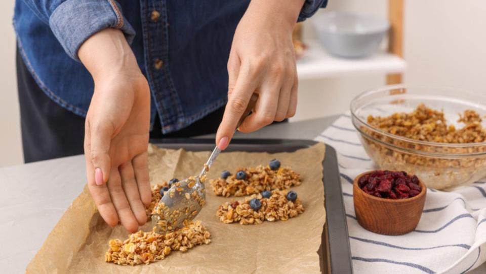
Teleop here, how wide is the wooden bowl at (x=388, y=211) so I can set the jaws (cm)? No need to be exact. Write numbers in words.
Answer: Eight centimetres.
